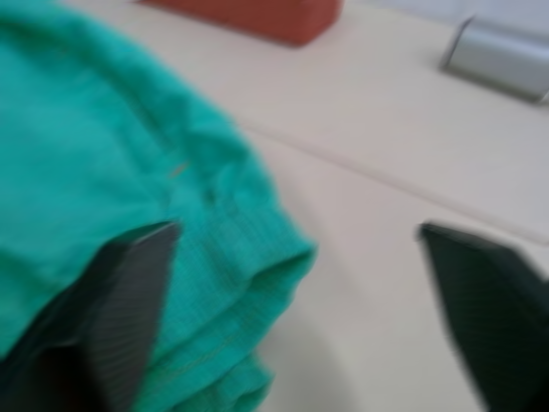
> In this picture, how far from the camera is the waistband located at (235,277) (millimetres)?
115 millimetres.
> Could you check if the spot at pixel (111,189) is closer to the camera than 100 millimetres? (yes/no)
No.
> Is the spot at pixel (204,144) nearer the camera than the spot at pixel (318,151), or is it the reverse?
The spot at pixel (204,144).
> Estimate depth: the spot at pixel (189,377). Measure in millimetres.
103 millimetres.
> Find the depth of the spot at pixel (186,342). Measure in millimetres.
106 millimetres.
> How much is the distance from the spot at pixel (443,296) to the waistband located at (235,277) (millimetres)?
62 millimetres.
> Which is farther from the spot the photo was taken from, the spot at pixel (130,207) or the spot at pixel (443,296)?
The spot at pixel (130,207).
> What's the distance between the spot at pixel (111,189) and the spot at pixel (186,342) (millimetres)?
78 millimetres.
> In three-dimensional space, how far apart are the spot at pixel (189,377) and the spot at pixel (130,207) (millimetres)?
73 millimetres.
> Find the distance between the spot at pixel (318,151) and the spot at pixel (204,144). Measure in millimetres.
102 millimetres.
